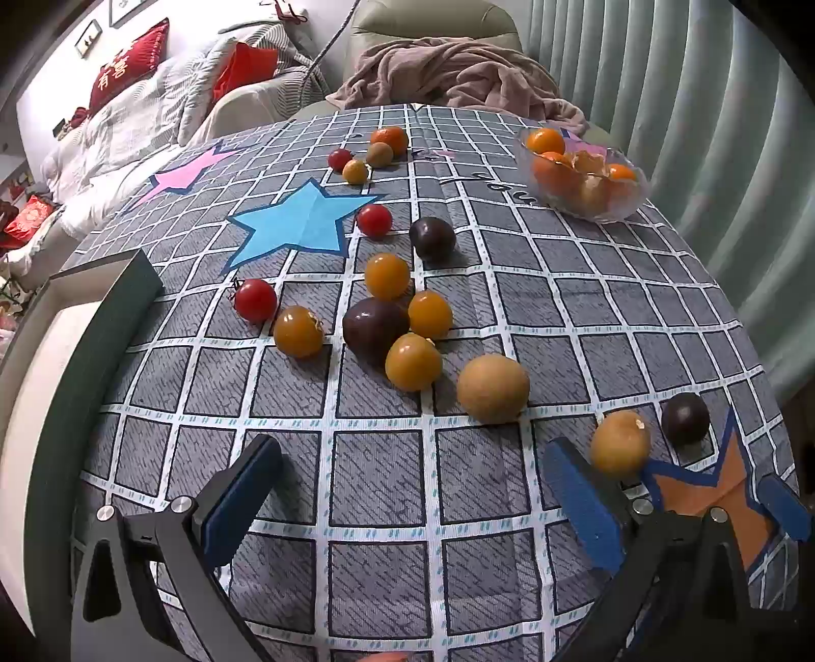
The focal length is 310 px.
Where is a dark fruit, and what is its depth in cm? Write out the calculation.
Position in the image: (372, 323)
Edges: (354, 353), (392, 301)
Apparent size = √((392 - 354)² + (353 - 301)²) = 64 px
True size ≈ 2.6 cm
Depth = focal length · true size / apparent size = 310 · 2.6 / 64 = 12.6 cm
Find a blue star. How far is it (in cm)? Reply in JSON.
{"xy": [306, 221], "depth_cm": 20.4}
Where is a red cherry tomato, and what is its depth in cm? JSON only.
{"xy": [255, 300], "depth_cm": 13.9}
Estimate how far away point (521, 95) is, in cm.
59.8
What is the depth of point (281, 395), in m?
0.125
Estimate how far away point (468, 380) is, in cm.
10.9
